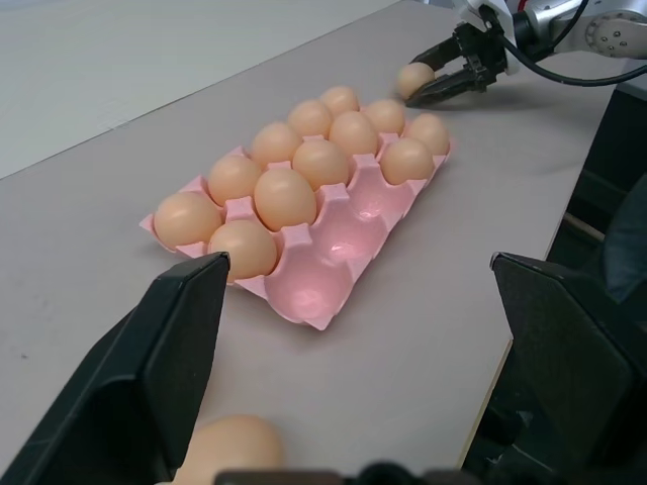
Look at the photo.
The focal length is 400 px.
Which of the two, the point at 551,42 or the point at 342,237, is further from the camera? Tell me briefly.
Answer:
It's the point at 551,42.
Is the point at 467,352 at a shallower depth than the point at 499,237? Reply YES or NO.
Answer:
YES
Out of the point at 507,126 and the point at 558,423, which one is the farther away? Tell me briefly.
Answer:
It's the point at 507,126.
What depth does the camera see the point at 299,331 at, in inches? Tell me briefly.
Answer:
Somewhere near 9.1 inches.
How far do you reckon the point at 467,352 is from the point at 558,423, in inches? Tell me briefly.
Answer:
The distance is about 6.2 inches.
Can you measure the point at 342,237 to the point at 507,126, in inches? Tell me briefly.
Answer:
About 10.4 inches, straight-line.
